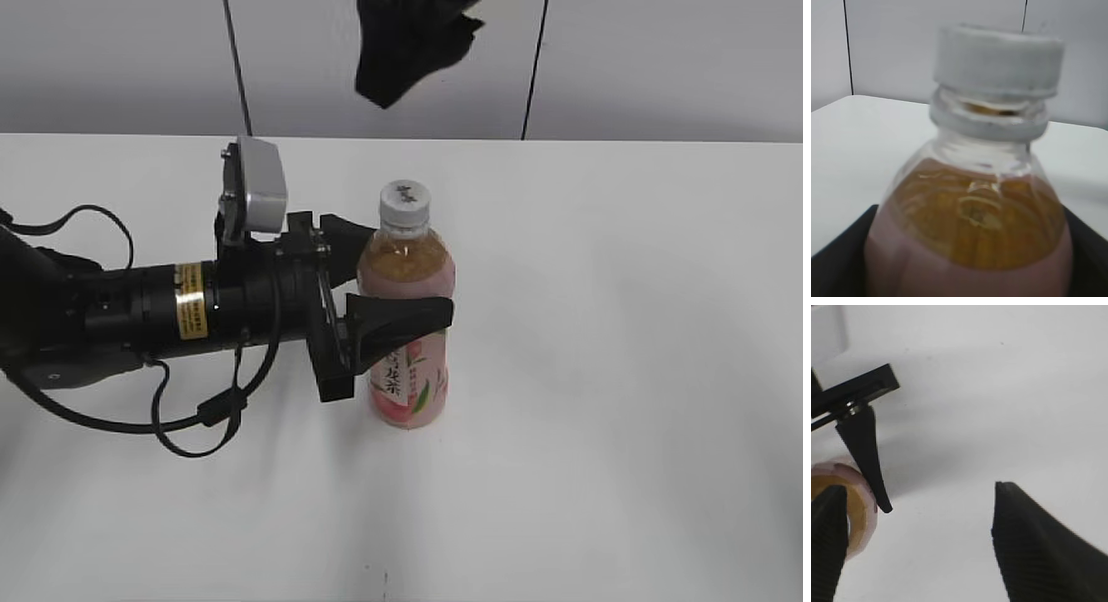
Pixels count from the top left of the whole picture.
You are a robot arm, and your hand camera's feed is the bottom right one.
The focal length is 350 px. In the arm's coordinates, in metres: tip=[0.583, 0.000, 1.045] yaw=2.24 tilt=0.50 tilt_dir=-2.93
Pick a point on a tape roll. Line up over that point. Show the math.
Tape roll: at (814, 481)
Where the gripper would land: (878, 477)
Offset right in the picture: about -0.041 m
Offset up in the picture: about 0.000 m
Picture right, in the arm's axes = (cos(yaw), sin(yaw)) = (cos(2.24), sin(2.24)) = (-0.620, 0.784)
Picture up, in the arm's axes = (-sin(yaw), cos(yaw)) = (-0.784, -0.620)
Move = offset right * picture right + offset up * picture up = -0.041 * (-0.620, 0.784) + 0.000 * (-0.784, -0.620) = (0.025, -0.032) m
Goal = tip + move = (0.583, 0.000) + (0.025, -0.032) = (0.608, -0.032) m
Distance to move = sqrt(0.025^2 + (-0.032)^2) = 0.041 m
Lined up to begin with (within 0.02 m)? 0.041 >= 0.02, so no
